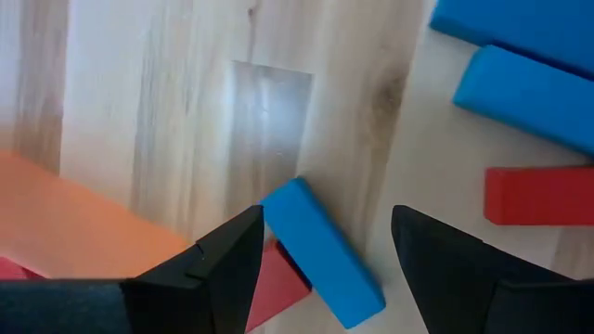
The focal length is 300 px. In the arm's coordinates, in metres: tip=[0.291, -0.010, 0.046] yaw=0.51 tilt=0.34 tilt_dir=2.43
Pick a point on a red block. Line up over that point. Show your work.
Red block: pixel (278, 282)
Spot straight below the gripper: (330, 204)
Error right in the picture ≈ -0.025 m
Error up in the picture ≈ -0.036 m
Picture right, in the arm's axes = (cos(yaw), sin(yaw)) = (cos(0.51), sin(0.51)) = (0.873, 0.488)
Picture up, in the arm's axes = (-sin(yaw), cos(yaw)) = (-0.488, 0.873)
Move = error right × picture right + error up × picture up = -0.025 × (0.873, 0.488) + (-0.036) × (-0.488, 0.873) = (-0.004, -0.044) m
Goal = tip + move = (0.291, -0.010) + (-0.004, -0.044) = (0.287, -0.054) m
Distance to move = √((-0.004)² + (-0.044)²) = 0.044 m
Lined up already (within 0.02 m)? 0.044 ≥ 0.02, so no
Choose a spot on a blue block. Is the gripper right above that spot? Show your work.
Blue block: pixel (320, 255)
Spot straight below the gripper: (330, 204)
Error right in the picture ≈ -0.005 m
Error up in the picture ≈ -0.021 m
Picture right, in the arm's axes = (cos(yaw), sin(yaw)) = (cos(0.51), sin(0.51)) = (0.873, 0.488)
Picture up, in the arm's axes = (-sin(yaw), cos(yaw)) = (-0.488, 0.873)
Move = error right × picture right + error up × picture up = -0.005 × (0.873, 0.488) + (-0.021) × (-0.488, 0.873) = (0.006, -0.021) m
Goal = tip + move = (0.291, -0.010) + (0.006, -0.021) = (0.297, -0.031) m
Distance to move = √(0.006² + (-0.021)²) = 0.022 m
Lined up (within 0.02 m)? 0.022 ≥ 0.02, so no
